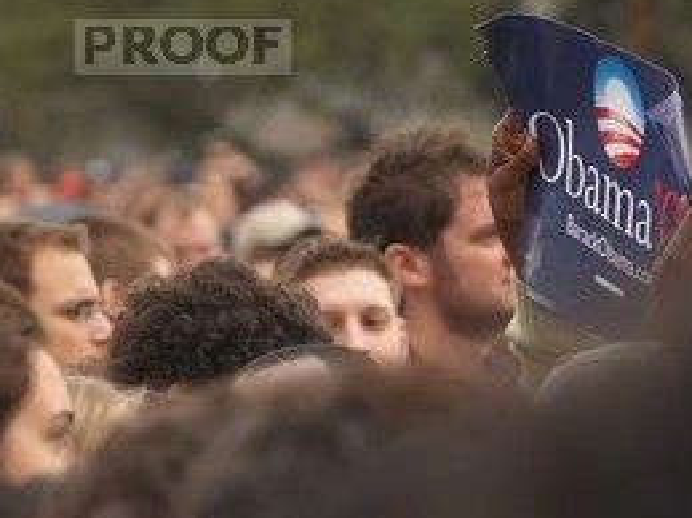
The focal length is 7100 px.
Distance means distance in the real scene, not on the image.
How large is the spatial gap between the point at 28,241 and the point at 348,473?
39.8 ft

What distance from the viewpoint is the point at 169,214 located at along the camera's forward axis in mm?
26926

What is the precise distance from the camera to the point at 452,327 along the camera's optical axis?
1435 centimetres

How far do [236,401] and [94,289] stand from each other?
9525 millimetres

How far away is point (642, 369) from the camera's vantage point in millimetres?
2902

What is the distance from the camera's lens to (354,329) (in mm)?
14018

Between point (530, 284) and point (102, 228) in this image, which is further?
point (102, 228)

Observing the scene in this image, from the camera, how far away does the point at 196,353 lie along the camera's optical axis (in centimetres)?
1198

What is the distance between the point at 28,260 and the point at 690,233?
500 centimetres

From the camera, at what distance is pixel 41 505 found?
21.5ft

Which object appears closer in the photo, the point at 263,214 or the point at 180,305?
the point at 180,305

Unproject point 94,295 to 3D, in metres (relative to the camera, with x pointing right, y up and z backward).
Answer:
(-0.55, -0.08, -15.39)

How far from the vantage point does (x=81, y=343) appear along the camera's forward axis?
49.3 feet

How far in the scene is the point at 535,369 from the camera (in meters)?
11.7

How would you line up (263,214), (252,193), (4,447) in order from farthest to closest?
(252,193) → (263,214) → (4,447)

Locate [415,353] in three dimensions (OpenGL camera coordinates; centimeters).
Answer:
(14, -19, -1407)

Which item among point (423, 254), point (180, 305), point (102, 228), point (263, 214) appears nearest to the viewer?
point (180, 305)

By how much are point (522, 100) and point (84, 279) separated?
297 centimetres

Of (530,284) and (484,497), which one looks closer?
(484,497)

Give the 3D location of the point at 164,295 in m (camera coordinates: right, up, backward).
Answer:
(-0.31, -0.06, -12.07)

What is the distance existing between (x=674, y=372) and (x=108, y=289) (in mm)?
14847

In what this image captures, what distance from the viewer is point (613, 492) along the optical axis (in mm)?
2789

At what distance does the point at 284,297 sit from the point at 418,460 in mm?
9297
